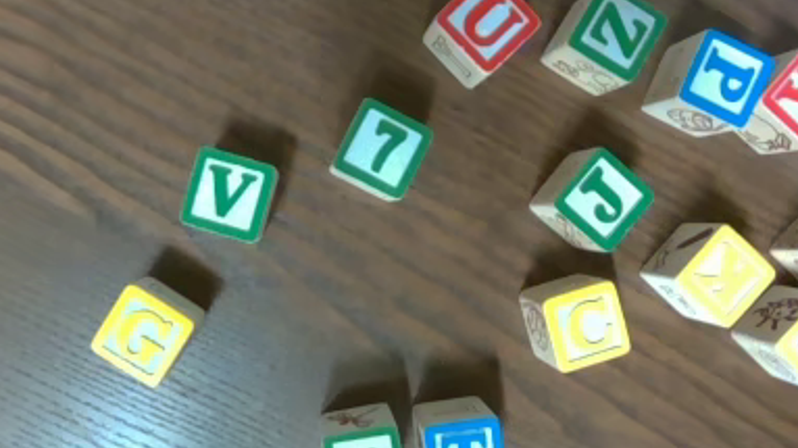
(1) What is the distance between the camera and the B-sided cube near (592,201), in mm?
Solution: ~260 millimetres.
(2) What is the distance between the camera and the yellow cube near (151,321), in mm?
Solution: ~257 millimetres.
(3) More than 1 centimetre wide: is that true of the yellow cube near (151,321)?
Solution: Yes.
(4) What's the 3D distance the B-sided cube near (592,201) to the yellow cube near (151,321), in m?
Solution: ~0.175 metres.
